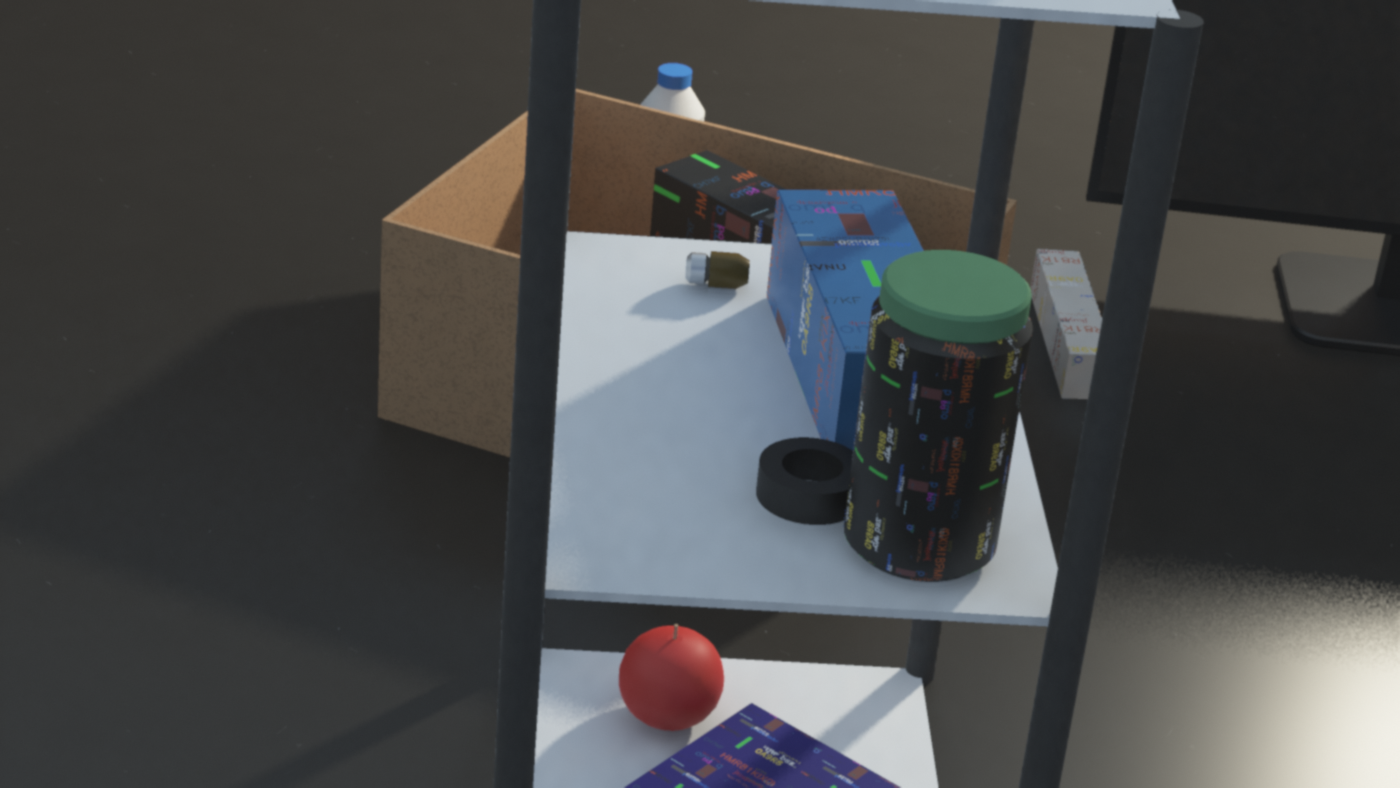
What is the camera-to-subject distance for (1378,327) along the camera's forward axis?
7.391 feet

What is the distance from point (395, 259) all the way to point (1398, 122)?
2.879 ft

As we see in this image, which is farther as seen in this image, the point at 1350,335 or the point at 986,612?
the point at 1350,335

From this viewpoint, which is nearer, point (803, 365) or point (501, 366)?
point (803, 365)

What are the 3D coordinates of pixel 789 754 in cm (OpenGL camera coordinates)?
(5.6, -22.7, -163.1)

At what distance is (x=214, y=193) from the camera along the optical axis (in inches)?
91.36

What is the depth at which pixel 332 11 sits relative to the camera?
2712 mm

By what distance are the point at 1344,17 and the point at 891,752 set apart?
84.1 cm

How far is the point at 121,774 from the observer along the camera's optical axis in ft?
5.283

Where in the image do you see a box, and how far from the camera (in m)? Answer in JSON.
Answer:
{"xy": [1067, 318], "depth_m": 2.149}

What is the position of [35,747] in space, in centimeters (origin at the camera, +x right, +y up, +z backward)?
(-41.7, -22.2, -162.6)

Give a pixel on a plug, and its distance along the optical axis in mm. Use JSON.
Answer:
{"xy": [718, 269], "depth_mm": 1532}

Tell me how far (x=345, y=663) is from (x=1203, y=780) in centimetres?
57.1

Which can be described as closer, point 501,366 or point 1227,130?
point 501,366

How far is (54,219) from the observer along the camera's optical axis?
7.388ft

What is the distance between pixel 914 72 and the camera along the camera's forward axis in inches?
106.07

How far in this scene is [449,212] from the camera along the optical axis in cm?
201.8

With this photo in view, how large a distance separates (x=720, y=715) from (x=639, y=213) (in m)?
0.606

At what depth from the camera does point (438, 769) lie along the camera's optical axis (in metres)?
1.639
